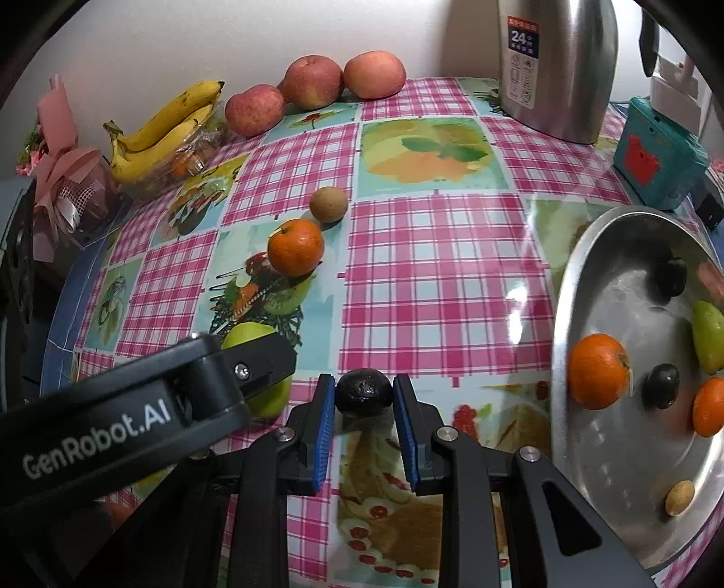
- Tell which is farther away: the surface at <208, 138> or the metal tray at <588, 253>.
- The surface at <208, 138>
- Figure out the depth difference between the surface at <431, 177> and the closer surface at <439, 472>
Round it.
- ~12cm
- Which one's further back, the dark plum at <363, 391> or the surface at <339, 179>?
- The surface at <339, 179>
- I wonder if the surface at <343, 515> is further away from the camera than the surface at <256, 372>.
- Yes
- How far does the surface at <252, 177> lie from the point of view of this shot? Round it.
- ~24cm
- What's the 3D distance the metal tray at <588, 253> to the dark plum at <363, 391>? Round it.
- ~13cm
